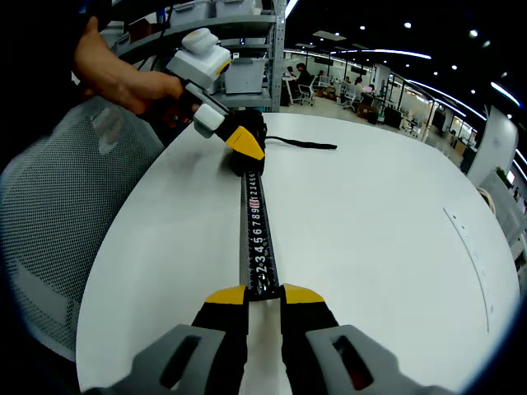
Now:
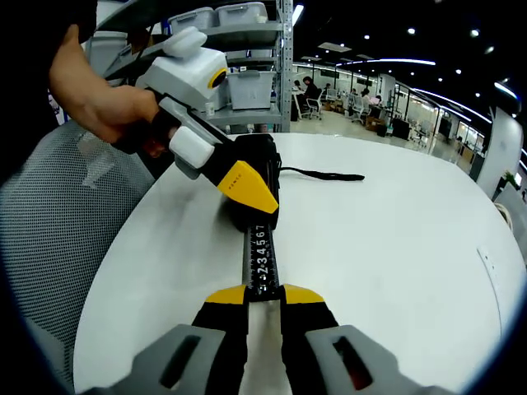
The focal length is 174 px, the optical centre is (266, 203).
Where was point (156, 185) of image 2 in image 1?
[167, 151]
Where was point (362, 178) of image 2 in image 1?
[336, 147]
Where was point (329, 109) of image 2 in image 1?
[321, 96]
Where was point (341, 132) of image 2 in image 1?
[331, 116]
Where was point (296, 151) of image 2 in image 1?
[284, 127]
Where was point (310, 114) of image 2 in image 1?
[302, 100]
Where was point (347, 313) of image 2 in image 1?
[314, 225]
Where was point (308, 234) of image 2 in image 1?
[286, 177]
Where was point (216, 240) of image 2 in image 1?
[220, 180]
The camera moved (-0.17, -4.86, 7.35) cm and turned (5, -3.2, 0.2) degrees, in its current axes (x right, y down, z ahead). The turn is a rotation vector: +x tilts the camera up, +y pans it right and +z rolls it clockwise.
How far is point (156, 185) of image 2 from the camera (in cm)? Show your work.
In image 1: (167, 151)
Lens distortion: too large to triangulate
Depth ≈ 25.5 cm
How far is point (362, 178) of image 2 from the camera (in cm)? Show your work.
In image 1: (336, 147)
Lens distortion: too large to triangulate
Depth ≈ 26.5 cm
